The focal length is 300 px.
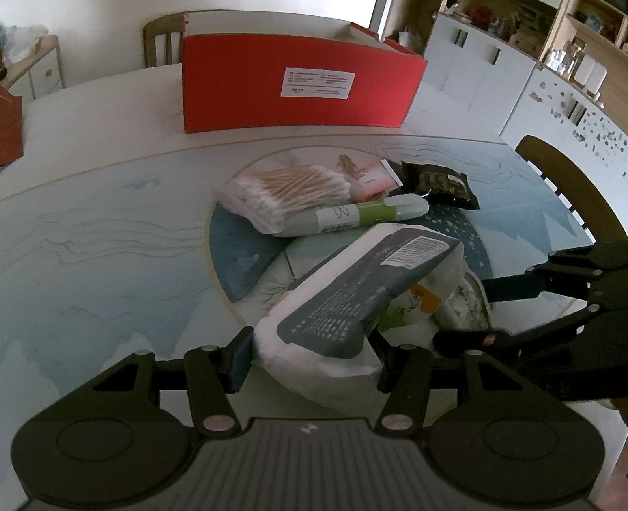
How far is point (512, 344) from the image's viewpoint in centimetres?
12.1

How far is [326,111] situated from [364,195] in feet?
0.483

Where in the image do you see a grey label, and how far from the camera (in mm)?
(364, 290), 113 mm

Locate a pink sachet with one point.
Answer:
(366, 177)

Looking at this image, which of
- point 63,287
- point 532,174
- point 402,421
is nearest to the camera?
point 402,421

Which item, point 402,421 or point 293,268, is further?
point 293,268

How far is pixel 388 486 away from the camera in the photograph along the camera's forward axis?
0.040m

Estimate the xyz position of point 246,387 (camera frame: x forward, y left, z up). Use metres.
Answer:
(0.150, 0.036, -0.071)

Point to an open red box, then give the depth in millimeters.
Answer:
[299, 96], 294 millimeters

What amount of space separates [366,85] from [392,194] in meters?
0.152

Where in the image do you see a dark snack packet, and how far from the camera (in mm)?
(437,182), 264 mm

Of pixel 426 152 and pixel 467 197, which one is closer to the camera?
pixel 467 197

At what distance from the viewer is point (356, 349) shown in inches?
4.03

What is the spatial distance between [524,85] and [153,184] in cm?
222.3

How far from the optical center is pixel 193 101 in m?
0.254

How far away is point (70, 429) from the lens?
0.042 metres

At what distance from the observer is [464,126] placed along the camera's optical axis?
0.463m

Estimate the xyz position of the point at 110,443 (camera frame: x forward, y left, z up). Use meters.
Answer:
(0.043, 0.042, -0.039)

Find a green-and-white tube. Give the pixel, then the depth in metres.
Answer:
(368,211), 0.229 metres

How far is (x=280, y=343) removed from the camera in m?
0.107

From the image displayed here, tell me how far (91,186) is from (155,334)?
0.542 ft

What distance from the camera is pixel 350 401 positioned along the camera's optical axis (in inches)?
4.11
